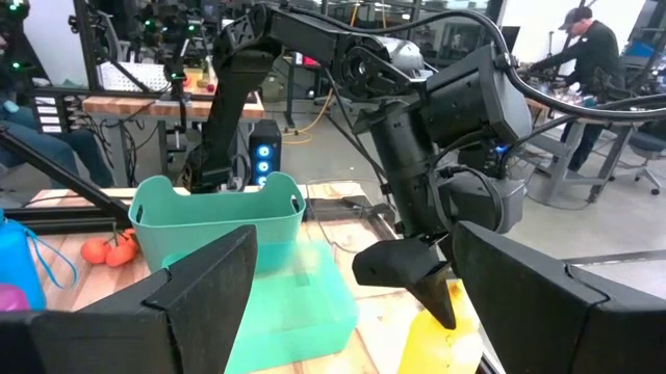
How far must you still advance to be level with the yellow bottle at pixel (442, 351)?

approx. 14.6 centimetres

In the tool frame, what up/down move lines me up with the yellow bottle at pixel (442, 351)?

down by 20.3 centimetres

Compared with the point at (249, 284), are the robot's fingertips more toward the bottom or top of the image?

top

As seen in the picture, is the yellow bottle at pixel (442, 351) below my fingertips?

yes

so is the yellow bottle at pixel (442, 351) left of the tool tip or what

no

